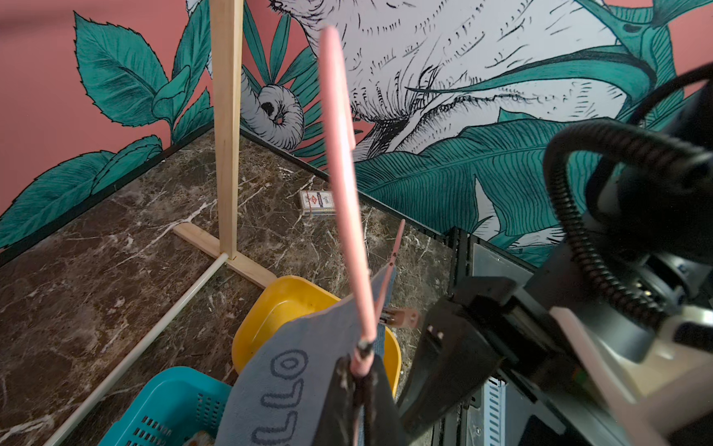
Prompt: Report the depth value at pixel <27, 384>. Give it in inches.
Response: Approximately 13.5 in.

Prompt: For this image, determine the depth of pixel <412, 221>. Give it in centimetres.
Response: 82.0 cm, roughly.

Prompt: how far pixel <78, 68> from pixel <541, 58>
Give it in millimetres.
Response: Around 790 mm, point to point.

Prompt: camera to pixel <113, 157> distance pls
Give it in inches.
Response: Close to 21.3 in.

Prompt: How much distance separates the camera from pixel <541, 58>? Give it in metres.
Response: Maybe 0.503 m.

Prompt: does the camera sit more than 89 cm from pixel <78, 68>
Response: No

